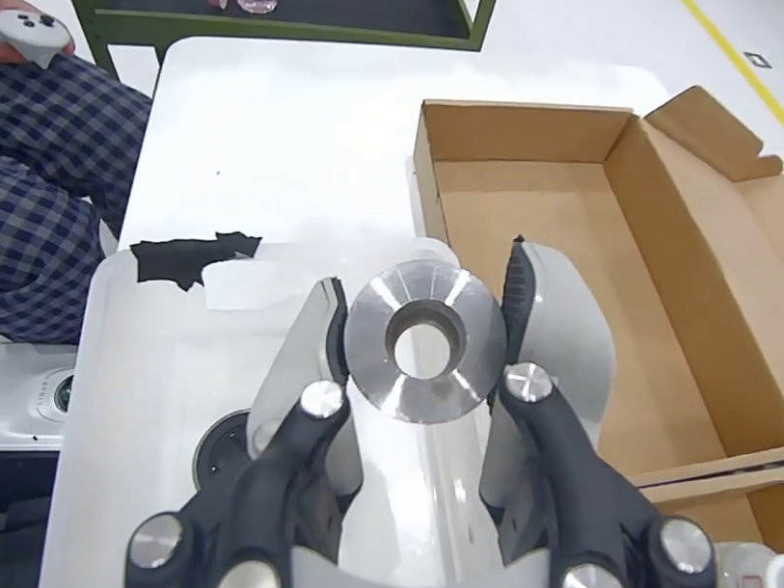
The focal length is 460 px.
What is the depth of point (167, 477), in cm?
28.0
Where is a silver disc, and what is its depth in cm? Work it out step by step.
Location: (438, 294)
Edges: (425, 259), (425, 423)
Size in the image = 423 − 259 = 164 px
Actual size ≈ 3.9 cm
Depth = focal length × actual size / size in the image = 460 × 3.9 / 164 = 10.9 cm
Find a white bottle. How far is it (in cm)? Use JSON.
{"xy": [763, 587], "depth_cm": 19.4}
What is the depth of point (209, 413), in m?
0.303
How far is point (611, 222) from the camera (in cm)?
44.6
